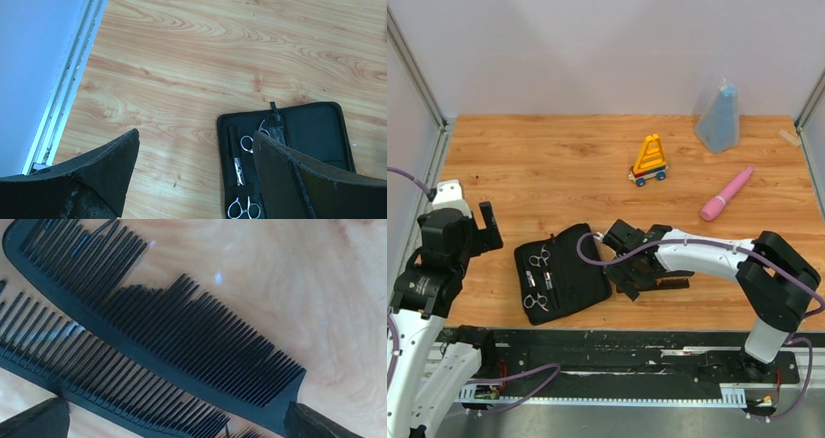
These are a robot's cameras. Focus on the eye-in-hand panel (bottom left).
> What depth does the camera see the surface at 202,257 at? (Unit: centimetres) Digits only.
12.6
> What distance separates the surface at 332,307 from the camera? (Unit: centimetres) Digits only.
14.3
> the depth at the surface at 6,413? (Unit: centimetres) Digits only.
14.7
> ok so the surface at 88,393 and the surface at 283,422, which one is further away from the camera in this shot
surface at 283,422
> I want to know how far the surface at 336,339 is from the camera. (Unit: centimetres) Digits only.
15.1
> How far does the camera sit from the surface at 326,349? (Unit: centimetres) Digits only.
15.2
